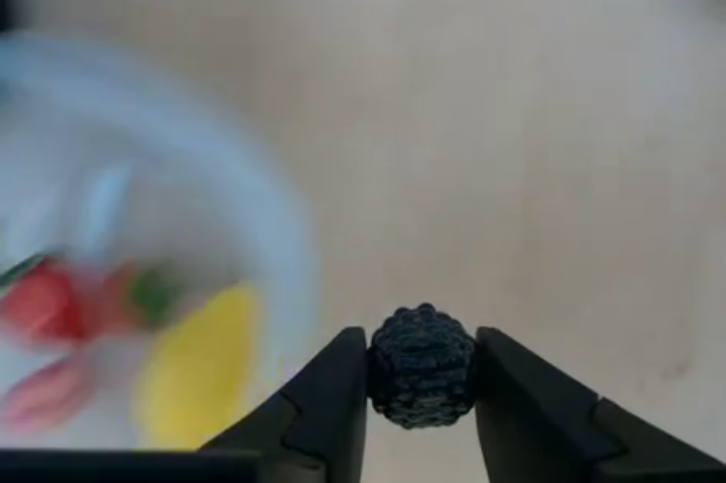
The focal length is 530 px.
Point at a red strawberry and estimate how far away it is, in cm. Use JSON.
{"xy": [39, 309], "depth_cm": 18.5}
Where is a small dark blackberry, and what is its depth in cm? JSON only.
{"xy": [420, 353], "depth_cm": 9.5}
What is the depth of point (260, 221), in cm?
19.0
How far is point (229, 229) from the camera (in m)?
0.194
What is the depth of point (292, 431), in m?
0.064
